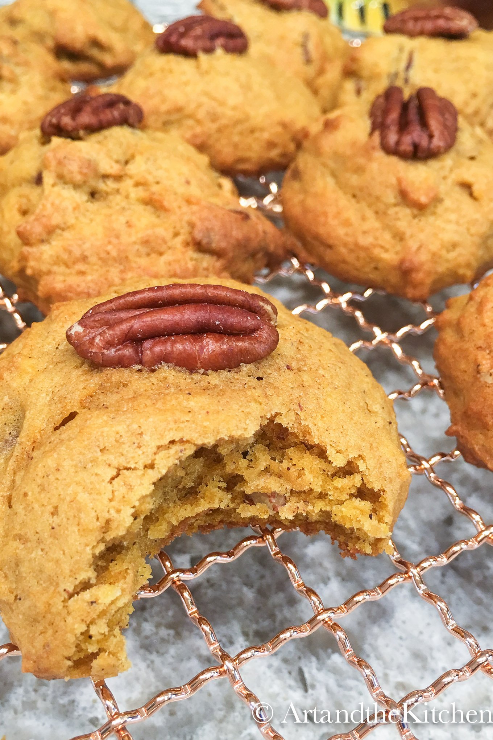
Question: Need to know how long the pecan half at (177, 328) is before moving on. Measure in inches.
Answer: I'd guess 1.4 inches.

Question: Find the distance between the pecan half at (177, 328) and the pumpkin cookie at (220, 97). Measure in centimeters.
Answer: Straight line: 8.4 centimeters.

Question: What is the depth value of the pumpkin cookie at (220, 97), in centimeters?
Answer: 21.8 centimeters, roughly.

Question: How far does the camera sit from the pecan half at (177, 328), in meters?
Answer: I'd estimate 0.157 meters.

